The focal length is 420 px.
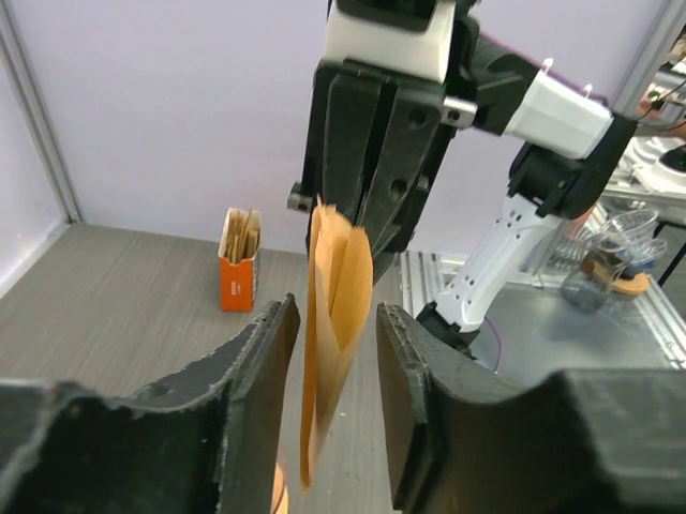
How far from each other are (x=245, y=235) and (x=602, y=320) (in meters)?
0.72

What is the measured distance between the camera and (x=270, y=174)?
0.83 m

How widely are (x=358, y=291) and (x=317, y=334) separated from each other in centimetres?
2.0

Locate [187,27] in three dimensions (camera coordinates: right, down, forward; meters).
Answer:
(-0.252, -0.373, 0.669)

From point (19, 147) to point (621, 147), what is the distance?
0.94 metres

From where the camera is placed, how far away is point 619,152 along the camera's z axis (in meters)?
0.45

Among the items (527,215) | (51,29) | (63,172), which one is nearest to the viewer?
(527,215)

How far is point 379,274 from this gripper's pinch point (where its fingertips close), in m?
0.10

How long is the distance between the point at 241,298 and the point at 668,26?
2.555 ft

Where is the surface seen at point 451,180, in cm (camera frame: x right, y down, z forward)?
(21.2, -15.5, 82.6)

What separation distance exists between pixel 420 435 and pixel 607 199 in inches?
53.07

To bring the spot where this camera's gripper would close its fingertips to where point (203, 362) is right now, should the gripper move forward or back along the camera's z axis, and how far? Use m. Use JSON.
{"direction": "back", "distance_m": 0.059}

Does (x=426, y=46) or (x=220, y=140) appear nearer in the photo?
(x=426, y=46)

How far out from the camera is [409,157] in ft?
0.63

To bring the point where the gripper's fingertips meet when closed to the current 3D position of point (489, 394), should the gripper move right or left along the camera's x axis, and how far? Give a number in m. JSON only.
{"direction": "right", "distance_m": 0.027}

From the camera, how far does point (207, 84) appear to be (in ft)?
2.38

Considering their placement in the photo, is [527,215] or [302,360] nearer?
[527,215]

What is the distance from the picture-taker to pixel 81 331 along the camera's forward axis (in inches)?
27.08

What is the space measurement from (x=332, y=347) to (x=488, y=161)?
2.438ft

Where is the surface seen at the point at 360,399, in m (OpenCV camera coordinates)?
(0.026, 0.219, 0.652)

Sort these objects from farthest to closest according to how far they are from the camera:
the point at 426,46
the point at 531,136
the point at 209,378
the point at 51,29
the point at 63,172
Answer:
1. the point at 63,172
2. the point at 51,29
3. the point at 531,136
4. the point at 426,46
5. the point at 209,378

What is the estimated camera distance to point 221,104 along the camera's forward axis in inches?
29.38

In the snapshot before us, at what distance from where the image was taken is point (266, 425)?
10.1 cm

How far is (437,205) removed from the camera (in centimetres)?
86.6

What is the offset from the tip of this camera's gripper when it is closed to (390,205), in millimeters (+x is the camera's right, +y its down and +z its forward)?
(25, -44, 50)

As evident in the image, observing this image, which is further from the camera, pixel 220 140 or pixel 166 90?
pixel 220 140

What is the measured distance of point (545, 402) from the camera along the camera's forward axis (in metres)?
0.04
